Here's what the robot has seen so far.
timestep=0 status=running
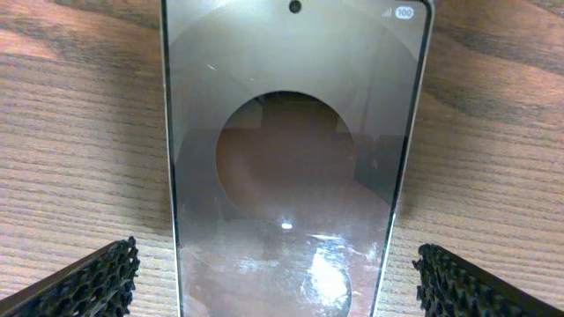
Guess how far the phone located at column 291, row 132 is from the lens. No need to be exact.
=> 9 centimeters
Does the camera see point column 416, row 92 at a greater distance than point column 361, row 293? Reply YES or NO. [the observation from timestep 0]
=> NO
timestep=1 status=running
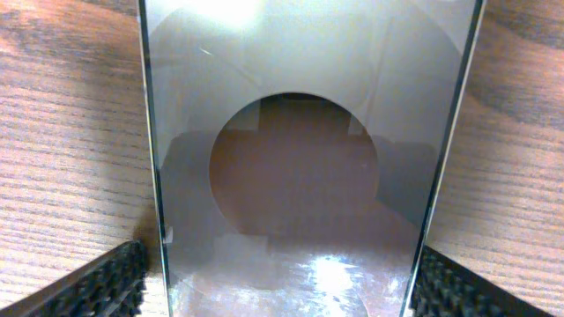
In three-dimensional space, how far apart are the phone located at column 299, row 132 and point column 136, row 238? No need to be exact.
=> 7 centimeters
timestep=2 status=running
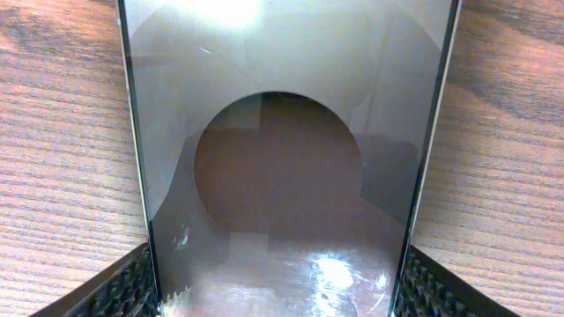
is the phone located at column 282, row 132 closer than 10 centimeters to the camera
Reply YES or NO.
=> YES
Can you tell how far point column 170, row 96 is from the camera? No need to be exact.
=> 7 centimeters
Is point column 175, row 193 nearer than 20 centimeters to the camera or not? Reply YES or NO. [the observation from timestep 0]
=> YES
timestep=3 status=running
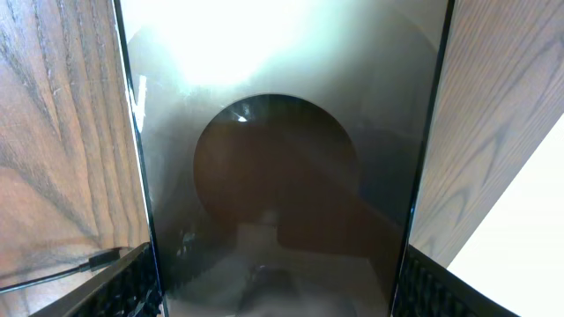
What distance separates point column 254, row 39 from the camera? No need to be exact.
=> 7 centimeters
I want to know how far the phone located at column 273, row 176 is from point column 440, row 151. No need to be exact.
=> 30 centimeters
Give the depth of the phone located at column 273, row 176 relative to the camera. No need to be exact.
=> 8 centimeters
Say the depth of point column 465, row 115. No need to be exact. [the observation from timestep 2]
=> 8 centimeters
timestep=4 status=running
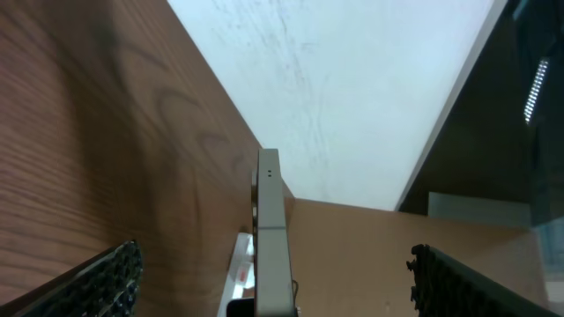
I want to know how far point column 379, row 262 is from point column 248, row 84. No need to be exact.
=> 74 centimeters
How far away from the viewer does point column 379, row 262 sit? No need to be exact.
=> 92 centimeters
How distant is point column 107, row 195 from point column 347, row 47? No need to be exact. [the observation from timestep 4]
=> 32 centimeters
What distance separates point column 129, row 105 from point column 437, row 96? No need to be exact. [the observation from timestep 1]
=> 8 centimeters
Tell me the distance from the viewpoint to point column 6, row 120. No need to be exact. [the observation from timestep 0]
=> 10 centimeters
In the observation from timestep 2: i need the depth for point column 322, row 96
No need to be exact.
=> 7 centimeters
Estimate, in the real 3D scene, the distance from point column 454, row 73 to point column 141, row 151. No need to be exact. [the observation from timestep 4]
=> 40 centimeters
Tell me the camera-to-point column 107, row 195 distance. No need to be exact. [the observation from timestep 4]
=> 30 centimeters
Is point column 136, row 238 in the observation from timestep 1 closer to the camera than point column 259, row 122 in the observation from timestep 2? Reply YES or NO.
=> NO
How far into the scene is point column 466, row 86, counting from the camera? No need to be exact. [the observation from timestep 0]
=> 9 centimeters
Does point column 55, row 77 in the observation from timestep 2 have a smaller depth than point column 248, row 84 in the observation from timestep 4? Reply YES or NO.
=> YES
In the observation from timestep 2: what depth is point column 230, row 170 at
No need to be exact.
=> 8 centimeters
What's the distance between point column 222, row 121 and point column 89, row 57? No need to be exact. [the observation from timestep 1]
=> 4 centimeters
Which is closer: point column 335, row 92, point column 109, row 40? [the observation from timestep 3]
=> point column 335, row 92
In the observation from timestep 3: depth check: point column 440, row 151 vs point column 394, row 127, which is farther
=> point column 440, row 151
